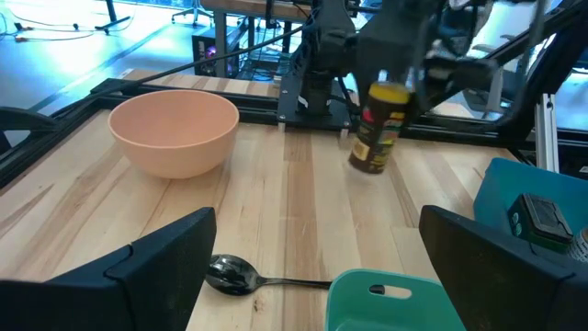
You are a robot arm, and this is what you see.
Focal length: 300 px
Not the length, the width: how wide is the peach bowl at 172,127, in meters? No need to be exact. Around 0.13m.
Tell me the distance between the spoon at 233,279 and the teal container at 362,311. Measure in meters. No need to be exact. Around 0.11m.
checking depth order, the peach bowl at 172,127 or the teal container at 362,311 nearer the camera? The teal container.
